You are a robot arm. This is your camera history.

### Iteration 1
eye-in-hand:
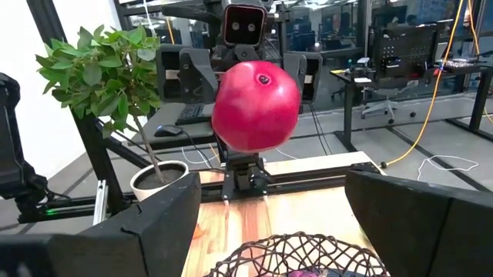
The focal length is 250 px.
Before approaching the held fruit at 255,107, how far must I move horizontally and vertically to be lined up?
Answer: 0.7cm to the left / 1.3cm up

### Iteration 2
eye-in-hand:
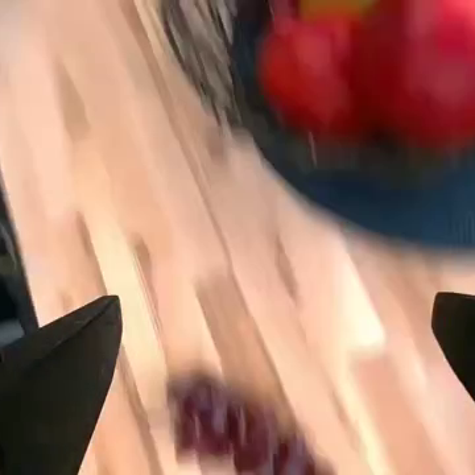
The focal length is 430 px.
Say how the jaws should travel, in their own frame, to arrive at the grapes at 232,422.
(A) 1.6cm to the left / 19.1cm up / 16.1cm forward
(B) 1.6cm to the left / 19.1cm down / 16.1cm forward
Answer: B
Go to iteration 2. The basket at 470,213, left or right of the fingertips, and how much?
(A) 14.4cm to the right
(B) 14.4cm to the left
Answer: A
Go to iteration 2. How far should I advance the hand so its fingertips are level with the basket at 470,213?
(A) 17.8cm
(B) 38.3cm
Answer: A
